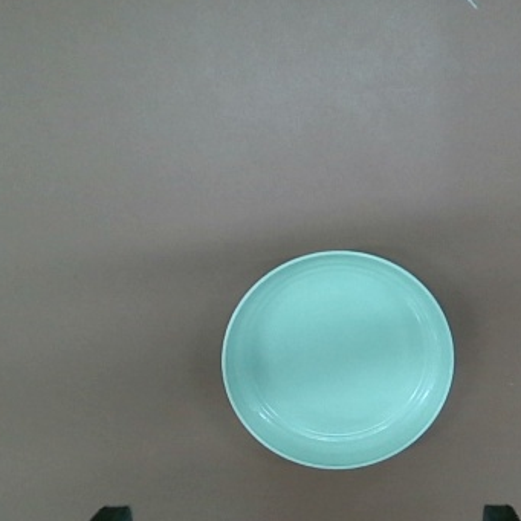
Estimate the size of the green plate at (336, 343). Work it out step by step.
True size ≈ 19.7 cm
Edges: (222, 359), (453, 359)
Size in pixels = 453 − 222 = 231 px
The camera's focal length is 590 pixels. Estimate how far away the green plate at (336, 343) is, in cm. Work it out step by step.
Depth = focal length × true size / size in pixels = 590 × 19.7 / 231 = 50.3 cm
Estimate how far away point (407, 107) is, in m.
0.484
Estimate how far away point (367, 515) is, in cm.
57.3
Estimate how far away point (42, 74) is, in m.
0.464
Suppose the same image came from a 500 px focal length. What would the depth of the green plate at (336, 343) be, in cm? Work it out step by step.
Depth = focal length × true size / size in pixels = 500 × 19.7 / 231 = 42.6 cm
